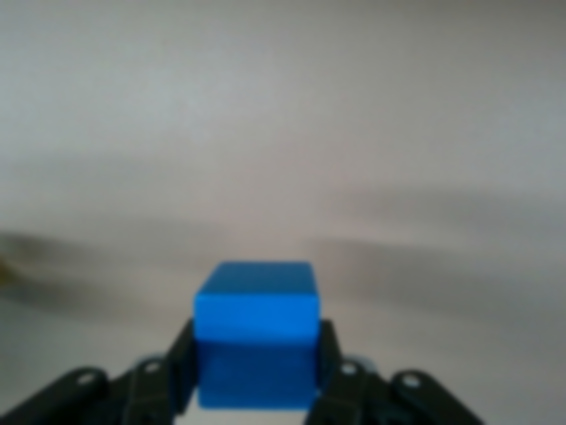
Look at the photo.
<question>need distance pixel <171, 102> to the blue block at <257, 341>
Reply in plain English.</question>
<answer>approx 0.266 meters</answer>
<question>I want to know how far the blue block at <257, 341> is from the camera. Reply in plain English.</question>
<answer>It's 0.132 meters away.</answer>
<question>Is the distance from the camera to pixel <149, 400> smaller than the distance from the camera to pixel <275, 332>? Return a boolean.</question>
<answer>True</answer>
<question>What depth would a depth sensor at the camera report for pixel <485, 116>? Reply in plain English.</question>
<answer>0.288 meters or so.</answer>
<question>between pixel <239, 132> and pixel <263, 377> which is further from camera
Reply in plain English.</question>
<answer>The farther one is pixel <239, 132>.</answer>
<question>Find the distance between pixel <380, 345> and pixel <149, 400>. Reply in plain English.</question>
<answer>Estimated: 0.297 meters.</answer>
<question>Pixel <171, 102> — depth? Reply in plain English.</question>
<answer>Pixel <171, 102> sits about 0.324 meters away.</answer>
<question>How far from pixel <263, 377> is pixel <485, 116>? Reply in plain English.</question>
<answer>Close to 0.277 meters.</answer>
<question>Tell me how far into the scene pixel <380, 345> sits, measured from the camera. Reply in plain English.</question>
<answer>About 0.344 meters.</answer>
